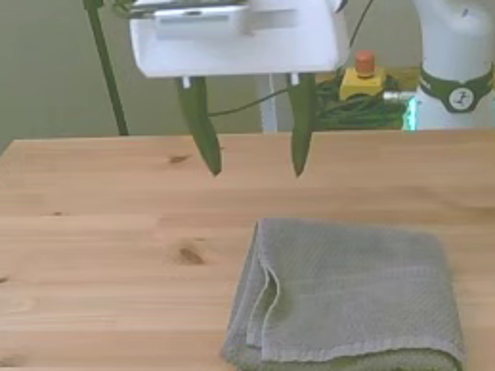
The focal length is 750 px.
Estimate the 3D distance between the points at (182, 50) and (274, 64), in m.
0.089
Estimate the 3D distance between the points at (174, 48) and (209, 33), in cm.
3.9
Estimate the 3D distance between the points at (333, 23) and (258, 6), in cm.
6.6
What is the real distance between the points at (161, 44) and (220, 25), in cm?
6.3
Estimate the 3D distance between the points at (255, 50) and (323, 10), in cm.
7.4
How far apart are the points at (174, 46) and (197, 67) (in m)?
0.028
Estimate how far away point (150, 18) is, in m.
0.679
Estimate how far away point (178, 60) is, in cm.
68.6
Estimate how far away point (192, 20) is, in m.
0.670
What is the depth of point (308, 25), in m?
0.635
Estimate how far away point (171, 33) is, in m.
0.679
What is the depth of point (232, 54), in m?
0.667
